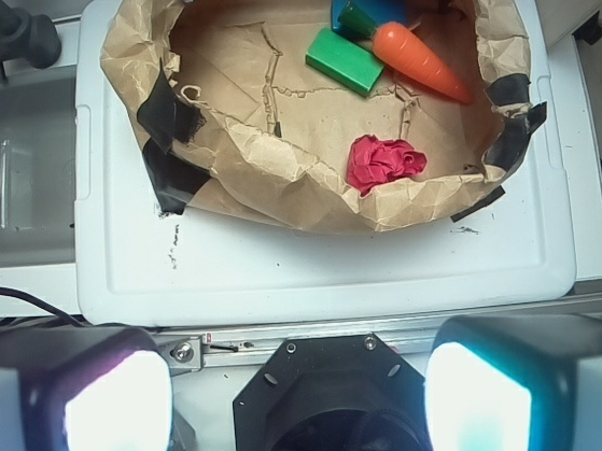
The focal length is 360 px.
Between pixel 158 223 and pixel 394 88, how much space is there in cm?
23.0

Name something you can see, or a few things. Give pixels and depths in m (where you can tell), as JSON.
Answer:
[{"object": "brown paper basin", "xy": [282, 174]}, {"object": "green block", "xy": [344, 64], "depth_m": 0.290}, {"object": "blue block", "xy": [385, 9], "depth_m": 0.285}, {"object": "white worktop", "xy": [337, 262], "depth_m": 0.298}, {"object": "orange carrot", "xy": [422, 59], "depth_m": 0.274}]

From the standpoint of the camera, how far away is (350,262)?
0.978ft

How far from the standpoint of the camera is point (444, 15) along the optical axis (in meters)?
0.284

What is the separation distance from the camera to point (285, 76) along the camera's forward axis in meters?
0.299

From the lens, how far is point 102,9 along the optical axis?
1.026ft

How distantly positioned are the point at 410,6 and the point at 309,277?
0.240 metres

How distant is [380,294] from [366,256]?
0.109 feet

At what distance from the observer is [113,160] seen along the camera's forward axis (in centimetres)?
30.0

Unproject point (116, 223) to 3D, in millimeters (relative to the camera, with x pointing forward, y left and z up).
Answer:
(296, 158, 2)

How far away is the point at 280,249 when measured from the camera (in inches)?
11.71

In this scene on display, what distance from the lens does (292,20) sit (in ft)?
0.990

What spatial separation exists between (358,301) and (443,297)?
7.2 cm

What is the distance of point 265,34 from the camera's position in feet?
0.986

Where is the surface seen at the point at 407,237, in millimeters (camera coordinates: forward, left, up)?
(300, -89, -10)
